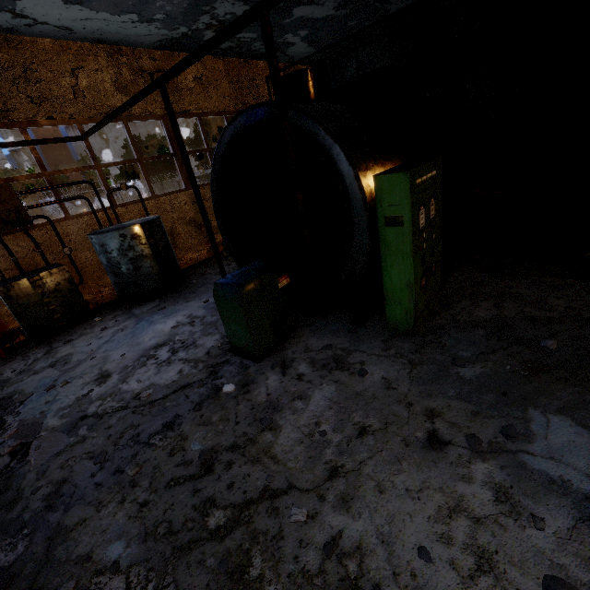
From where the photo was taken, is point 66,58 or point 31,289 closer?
point 31,289

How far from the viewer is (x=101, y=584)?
250 centimetres

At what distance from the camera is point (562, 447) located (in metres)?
2.72

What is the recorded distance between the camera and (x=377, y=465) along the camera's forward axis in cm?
293

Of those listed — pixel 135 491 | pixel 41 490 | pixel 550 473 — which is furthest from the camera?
pixel 41 490

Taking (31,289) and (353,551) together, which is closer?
(353,551)

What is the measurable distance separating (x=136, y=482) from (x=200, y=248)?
9.46 metres

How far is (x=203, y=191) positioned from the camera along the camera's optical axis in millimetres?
11461

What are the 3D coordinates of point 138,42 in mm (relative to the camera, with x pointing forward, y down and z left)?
(8883, -7592, 4705)

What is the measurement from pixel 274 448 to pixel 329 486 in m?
0.76

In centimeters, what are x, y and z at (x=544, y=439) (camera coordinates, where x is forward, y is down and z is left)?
(282, 138, -239)

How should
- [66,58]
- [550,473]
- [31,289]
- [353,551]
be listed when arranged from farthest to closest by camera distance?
1. [66,58]
2. [31,289]
3. [550,473]
4. [353,551]

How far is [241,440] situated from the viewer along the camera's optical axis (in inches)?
139

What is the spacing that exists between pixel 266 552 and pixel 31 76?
11.2m

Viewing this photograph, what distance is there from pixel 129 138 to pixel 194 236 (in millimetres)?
3662

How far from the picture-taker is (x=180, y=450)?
3.58m

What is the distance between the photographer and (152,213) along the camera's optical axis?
10125 millimetres

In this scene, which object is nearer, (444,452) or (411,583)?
(411,583)

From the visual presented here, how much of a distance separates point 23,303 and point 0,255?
1.52m

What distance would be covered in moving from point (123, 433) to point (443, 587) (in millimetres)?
3909

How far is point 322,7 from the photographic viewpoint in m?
9.30

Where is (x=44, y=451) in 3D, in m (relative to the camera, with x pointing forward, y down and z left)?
(4.02, 2.13, 3.41)

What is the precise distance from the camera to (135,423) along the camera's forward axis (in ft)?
13.6
